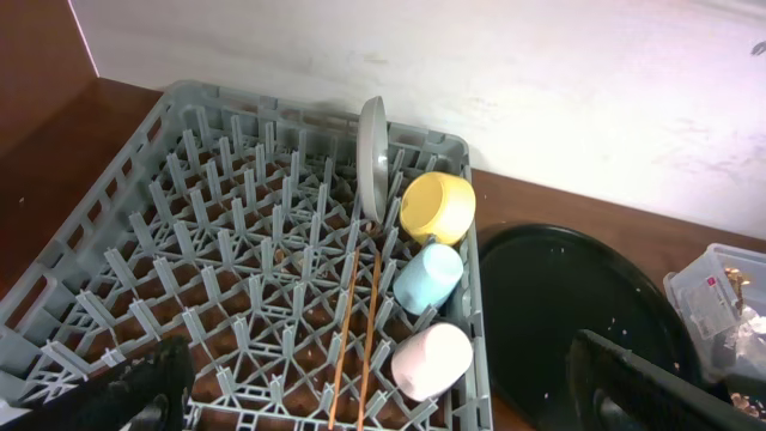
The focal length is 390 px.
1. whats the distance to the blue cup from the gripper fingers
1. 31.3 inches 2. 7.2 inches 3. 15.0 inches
3.
